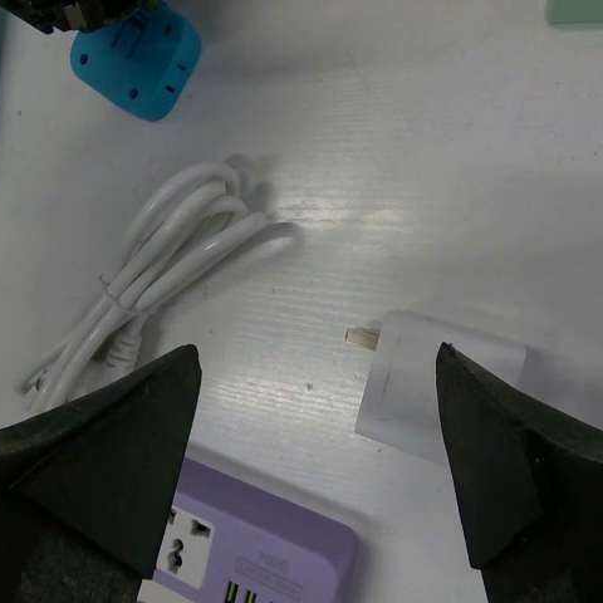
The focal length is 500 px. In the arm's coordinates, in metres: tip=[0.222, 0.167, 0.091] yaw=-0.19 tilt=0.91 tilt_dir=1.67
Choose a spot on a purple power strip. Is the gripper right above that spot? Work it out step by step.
Purple power strip: at (277, 552)
Where the gripper would land: (368, 342)
Gap right in the image ≈ -0.041 m
Gap up in the image ≈ -0.094 m
Image right, in the arm's axes = (cos(yaw), sin(yaw)) = (cos(-0.19), sin(-0.19)) = (0.982, -0.189)
Image up, in the arm's axes = (-sin(yaw), cos(yaw)) = (0.189, 0.982)
Move = gap right * image right + gap up * image up = -0.041 * (0.982, -0.189) + (-0.094) * (0.189, 0.982) = (-0.058, -0.085) m
New position = tip + move = (0.222, 0.167) + (-0.058, -0.085) = (0.164, 0.082) m
Length of the move = sqrt((-0.058)^2 + (-0.085)^2) = 0.103 m
Lined up (within 0.02 m)? 0.103 >= 0.02, so no
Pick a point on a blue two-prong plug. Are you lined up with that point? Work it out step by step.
Blue two-prong plug: at (140, 59)
Where the gripper would land: (368, 342)
Gap right in the image ≈ -0.124 m
Gap up in the image ≈ 0.139 m
Image right, in the arm's axes = (cos(yaw), sin(yaw)) = (cos(-0.19), sin(-0.19)) = (0.982, -0.189)
Image up, in the arm's axes = (-sin(yaw), cos(yaw)) = (0.189, 0.982)
Move = gap right * image right + gap up * image up = -0.124 * (0.982, -0.189) + 0.139 * (0.189, 0.982) = (-0.095, 0.160) m
New position = tip + move = (0.222, 0.167) + (-0.095, 0.160) = (0.127, 0.327) m
Length of the move = sqrt((-0.095)^2 + 0.160^2) = 0.186 m
Lined up (within 0.02 m)? 0.186 >= 0.02, so no
